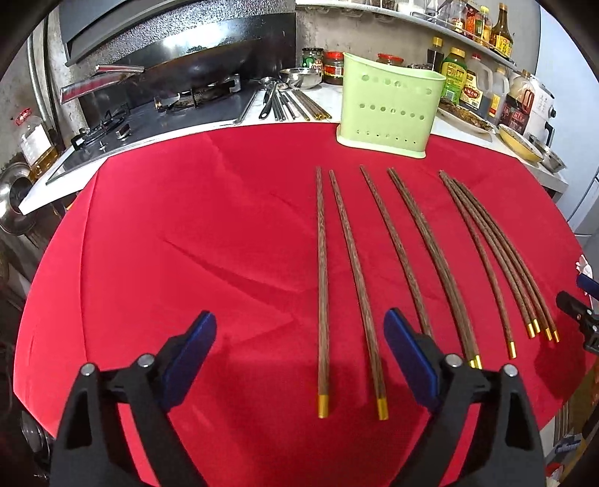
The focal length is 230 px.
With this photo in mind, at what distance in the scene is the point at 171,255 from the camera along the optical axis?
193 mm

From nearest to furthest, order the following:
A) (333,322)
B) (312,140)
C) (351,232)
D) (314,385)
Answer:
(314,385), (333,322), (351,232), (312,140)

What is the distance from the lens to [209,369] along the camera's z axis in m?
0.14

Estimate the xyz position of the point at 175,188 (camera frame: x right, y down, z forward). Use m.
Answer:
(-0.156, -0.081, 0.254)

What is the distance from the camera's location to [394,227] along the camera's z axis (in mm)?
209

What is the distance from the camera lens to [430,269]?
18.1cm

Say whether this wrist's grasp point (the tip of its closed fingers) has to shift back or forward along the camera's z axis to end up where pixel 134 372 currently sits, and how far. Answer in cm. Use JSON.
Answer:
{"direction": "back", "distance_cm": 7.2}

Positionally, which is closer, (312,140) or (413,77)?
(413,77)

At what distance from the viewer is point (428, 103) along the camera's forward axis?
0.22 m

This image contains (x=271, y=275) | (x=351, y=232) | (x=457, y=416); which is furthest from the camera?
(x=351, y=232)

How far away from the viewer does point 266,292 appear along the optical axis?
172mm

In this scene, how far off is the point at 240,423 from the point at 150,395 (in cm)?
9.2

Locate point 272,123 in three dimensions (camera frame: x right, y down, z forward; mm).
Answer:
(-46, -223, 352)

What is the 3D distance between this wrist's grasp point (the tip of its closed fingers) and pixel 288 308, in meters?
0.04

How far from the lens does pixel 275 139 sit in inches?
12.35

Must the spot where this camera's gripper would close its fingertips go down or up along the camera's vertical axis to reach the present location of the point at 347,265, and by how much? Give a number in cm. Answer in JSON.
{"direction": "up", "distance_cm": 2.4}

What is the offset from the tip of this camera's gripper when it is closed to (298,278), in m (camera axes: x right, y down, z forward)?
(0.000, -0.015, 0.048)

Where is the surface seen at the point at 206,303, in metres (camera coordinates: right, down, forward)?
(-0.072, 0.039, 0.166)

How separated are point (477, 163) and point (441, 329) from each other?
347mm

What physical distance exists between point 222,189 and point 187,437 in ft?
0.79

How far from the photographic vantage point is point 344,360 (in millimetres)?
141

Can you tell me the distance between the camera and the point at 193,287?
17.4cm

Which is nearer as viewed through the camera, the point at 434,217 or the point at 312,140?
the point at 434,217

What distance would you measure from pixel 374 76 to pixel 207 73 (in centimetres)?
37.4

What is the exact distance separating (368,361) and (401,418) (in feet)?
0.16

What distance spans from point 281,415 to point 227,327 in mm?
73
